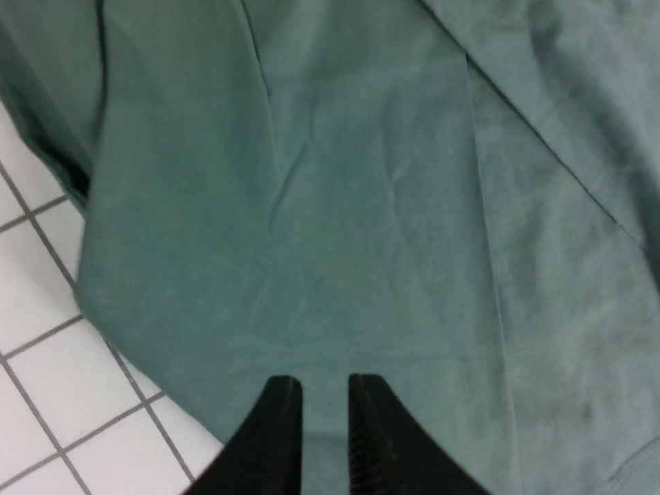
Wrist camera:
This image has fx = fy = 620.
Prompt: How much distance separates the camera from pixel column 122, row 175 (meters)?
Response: Estimated at 0.260 m.

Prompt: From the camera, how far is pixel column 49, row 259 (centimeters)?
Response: Its depth is about 26.3 cm.

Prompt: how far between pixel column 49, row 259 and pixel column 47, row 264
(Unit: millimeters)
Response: Looks like 2 mm.

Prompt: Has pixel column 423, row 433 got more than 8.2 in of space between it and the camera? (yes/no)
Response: no

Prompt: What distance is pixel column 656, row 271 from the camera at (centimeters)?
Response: Around 34.8 cm.

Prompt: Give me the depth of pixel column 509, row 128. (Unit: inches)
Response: I'd say 12.3 in.

